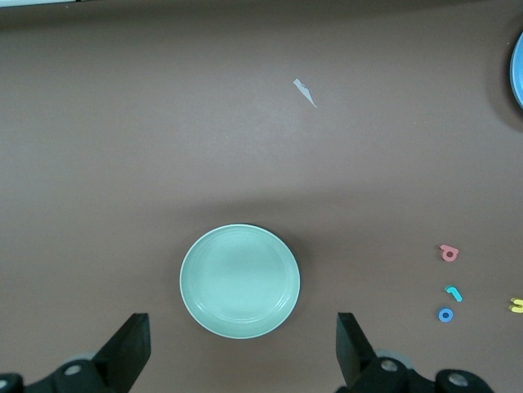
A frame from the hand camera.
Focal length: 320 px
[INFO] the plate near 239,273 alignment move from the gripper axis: Left 3cm, then down 10cm
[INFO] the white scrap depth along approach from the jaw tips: 36cm
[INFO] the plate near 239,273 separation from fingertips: 38cm
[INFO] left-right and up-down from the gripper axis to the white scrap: Right 6cm, then up 22cm
